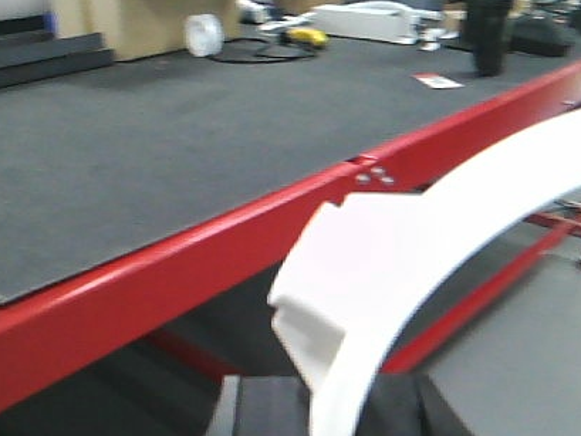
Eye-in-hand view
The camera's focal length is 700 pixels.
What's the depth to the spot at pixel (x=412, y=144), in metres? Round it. The camera is 1.18 metres from the spot at pixel (x=412, y=144).
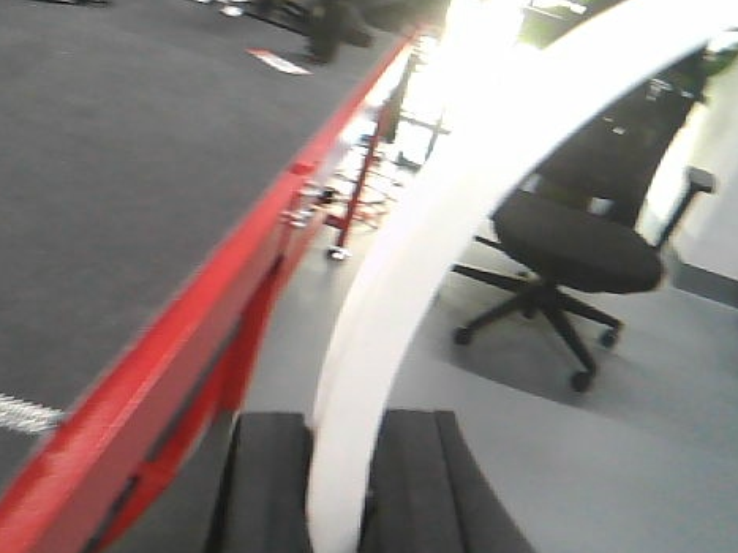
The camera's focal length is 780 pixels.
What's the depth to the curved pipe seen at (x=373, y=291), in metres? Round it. The camera is 0.10 metres from the curved pipe seen at (x=373, y=291).
